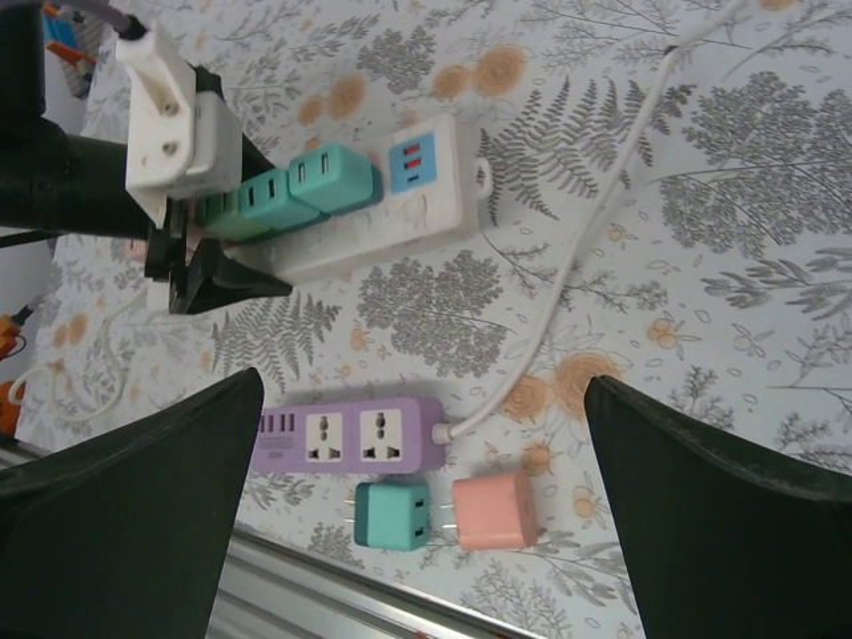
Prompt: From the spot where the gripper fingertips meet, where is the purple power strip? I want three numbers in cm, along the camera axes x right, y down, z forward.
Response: (-5.0, 6.2, 20.9)

